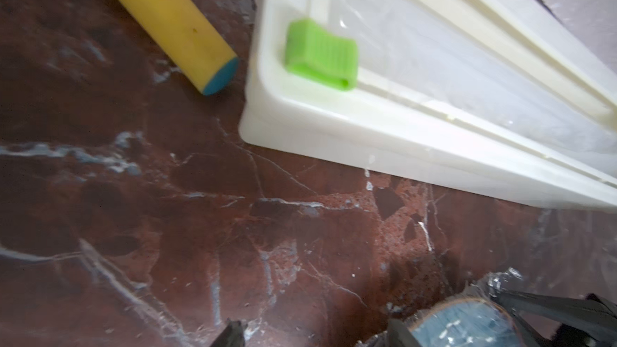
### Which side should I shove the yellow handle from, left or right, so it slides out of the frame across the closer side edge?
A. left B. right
B

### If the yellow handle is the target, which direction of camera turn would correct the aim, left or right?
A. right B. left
B

